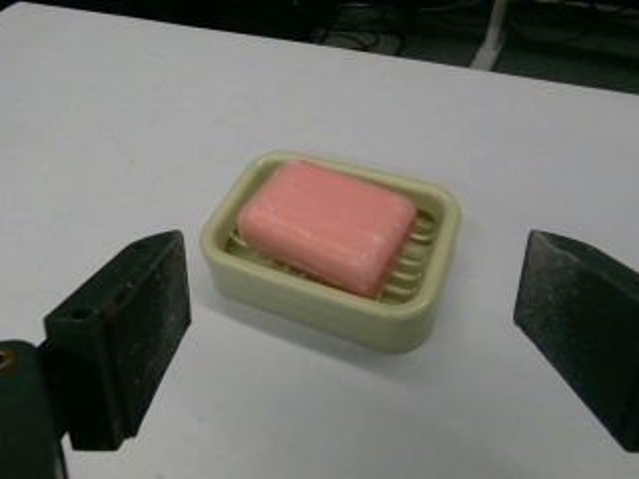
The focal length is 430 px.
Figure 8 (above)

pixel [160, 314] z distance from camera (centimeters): 8.4
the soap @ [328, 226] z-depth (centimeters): 20.3
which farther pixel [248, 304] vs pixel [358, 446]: pixel [248, 304]
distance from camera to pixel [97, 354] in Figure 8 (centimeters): 6.5
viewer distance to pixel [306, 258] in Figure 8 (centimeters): 20.2
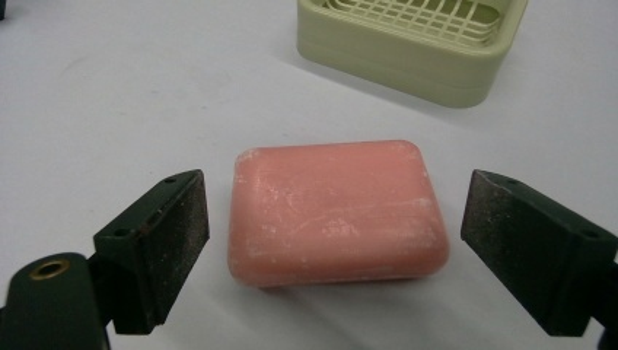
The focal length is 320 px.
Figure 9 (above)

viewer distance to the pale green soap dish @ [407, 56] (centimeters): 16.8
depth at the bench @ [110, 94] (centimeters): 19.4
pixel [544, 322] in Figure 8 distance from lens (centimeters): 9.1
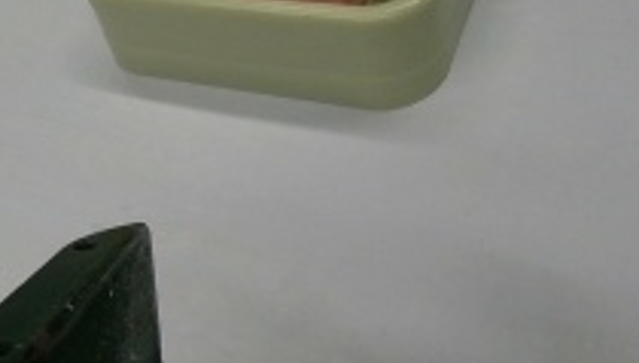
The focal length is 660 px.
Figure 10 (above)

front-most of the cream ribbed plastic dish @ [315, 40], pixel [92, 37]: cream ribbed plastic dish @ [315, 40]
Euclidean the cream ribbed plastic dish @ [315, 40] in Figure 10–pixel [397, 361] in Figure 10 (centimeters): 9.4
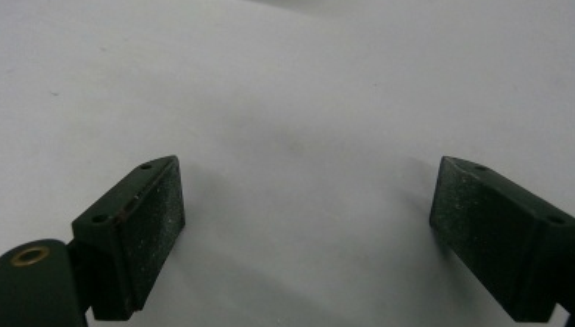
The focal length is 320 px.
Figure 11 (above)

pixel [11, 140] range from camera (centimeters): 11.3
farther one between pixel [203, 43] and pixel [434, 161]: pixel [203, 43]
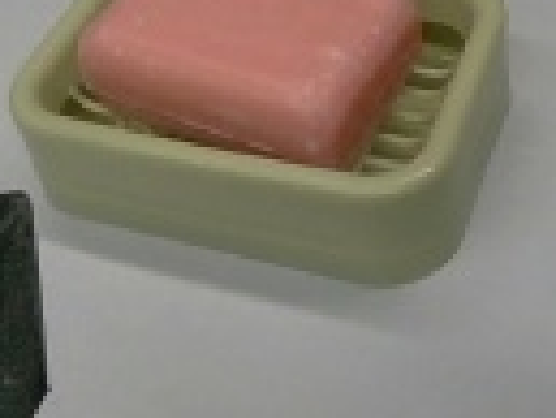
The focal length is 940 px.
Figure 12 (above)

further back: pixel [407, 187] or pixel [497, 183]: pixel [497, 183]
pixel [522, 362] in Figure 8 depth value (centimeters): 20.1
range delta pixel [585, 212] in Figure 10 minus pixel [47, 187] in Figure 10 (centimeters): -4.2
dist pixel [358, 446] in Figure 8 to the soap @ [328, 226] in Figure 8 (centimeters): 9.7
